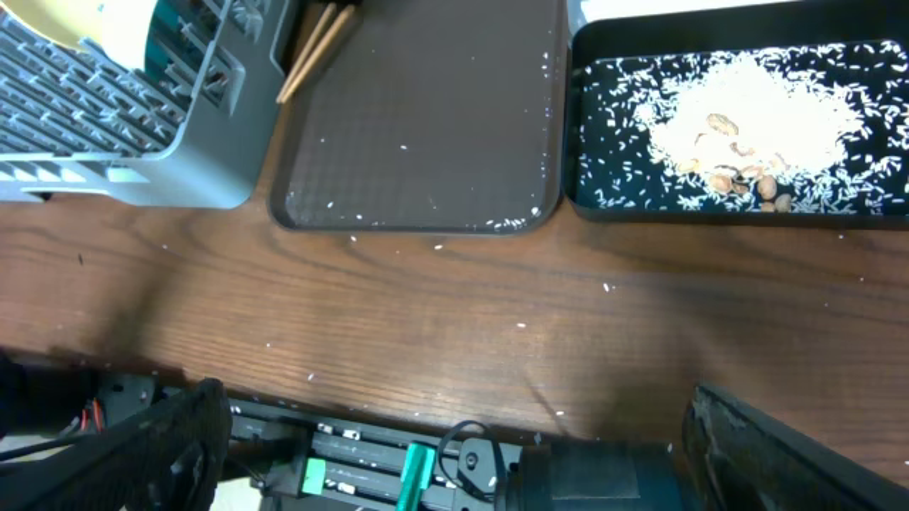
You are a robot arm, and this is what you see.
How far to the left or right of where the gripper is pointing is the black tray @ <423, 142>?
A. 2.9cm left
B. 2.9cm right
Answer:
A. 2.9cm left
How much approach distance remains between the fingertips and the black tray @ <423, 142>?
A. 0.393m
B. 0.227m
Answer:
A. 0.393m
